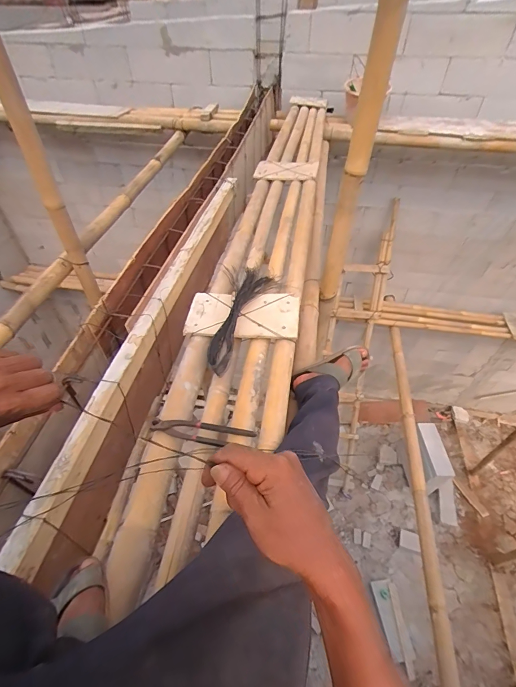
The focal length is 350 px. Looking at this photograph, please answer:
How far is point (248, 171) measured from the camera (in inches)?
72.15

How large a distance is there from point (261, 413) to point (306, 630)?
0.39 m

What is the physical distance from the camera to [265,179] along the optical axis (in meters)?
1.59

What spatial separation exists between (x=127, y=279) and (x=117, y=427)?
412 mm

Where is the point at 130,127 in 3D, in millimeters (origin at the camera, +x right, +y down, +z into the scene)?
(-850, -1439, 2297)

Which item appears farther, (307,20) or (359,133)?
(307,20)

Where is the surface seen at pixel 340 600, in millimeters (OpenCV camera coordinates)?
(58, 180, 241)

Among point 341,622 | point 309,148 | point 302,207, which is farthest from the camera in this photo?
point 309,148

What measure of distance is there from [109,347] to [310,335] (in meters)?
0.61

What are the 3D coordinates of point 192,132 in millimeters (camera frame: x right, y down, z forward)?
(-453, -1470, 2403)

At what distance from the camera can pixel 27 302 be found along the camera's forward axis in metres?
1.21

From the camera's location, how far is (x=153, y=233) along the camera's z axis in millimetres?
1150

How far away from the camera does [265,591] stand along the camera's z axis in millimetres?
444

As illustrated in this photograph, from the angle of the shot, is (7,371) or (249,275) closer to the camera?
(7,371)

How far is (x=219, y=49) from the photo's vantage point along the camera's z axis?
2227 millimetres

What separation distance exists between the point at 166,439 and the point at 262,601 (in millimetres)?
372

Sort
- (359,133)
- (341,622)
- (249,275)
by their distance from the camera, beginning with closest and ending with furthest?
(341,622), (359,133), (249,275)

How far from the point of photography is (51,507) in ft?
1.93

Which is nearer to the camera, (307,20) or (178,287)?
(178,287)

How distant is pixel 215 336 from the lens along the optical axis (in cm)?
90.9

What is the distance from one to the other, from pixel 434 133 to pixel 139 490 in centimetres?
249.7

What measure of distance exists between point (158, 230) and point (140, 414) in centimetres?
61.5

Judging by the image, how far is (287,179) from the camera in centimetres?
158.7
